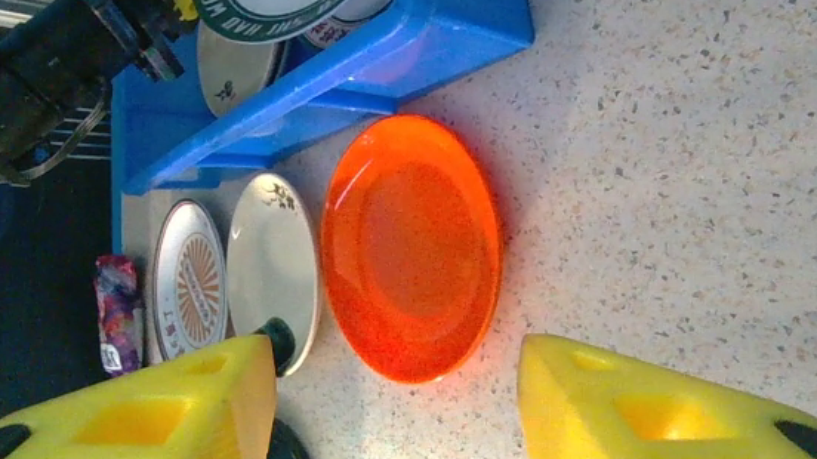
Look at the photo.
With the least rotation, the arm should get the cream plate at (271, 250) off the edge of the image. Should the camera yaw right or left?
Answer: right
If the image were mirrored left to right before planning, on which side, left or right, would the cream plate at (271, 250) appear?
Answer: right
